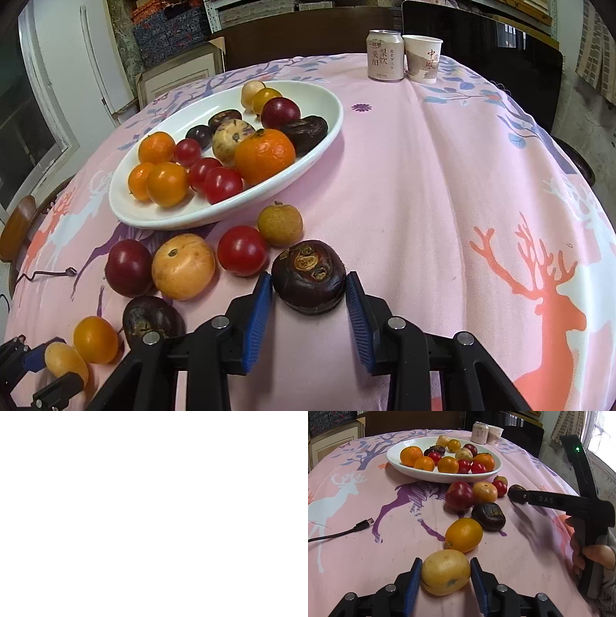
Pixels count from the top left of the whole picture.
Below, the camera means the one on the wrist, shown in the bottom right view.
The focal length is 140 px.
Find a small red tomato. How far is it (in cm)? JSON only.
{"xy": [499, 488], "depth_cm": 22.3}
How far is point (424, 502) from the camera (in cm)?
20.8
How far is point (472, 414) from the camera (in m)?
2.164
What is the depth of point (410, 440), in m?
0.325
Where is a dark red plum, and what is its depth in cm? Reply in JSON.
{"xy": [460, 496], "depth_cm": 17.8}
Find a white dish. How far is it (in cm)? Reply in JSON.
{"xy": [401, 466], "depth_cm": 20.4}
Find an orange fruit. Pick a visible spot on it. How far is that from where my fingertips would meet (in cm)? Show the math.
Where the fingertips would meet: pixel (444, 563), depth: about 13.1 cm
Orange fruit: pixel (463, 534), depth: about 14.0 cm
Forward = object depth - fingertip depth = 14.0 - 13.1 = 0.9 cm
Right of the fingertips: about 1.9 cm
Down from the fingertips: about -2.7 cm
Straight-line distance = sqrt(forward^2 + right^2 + down^2) = sqrt(0.9^2 + 1.9^2 + (-2.7)^2) = 3.4 cm
